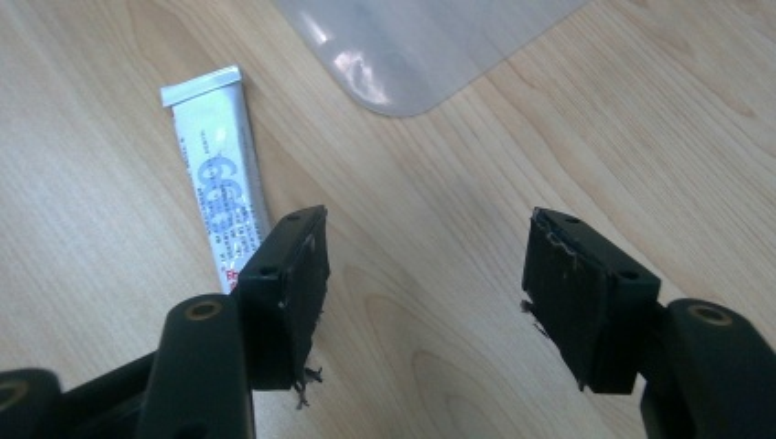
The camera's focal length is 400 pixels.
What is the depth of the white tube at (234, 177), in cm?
15.2
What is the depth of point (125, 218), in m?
0.156
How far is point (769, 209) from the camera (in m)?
0.205
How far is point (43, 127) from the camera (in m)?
0.159
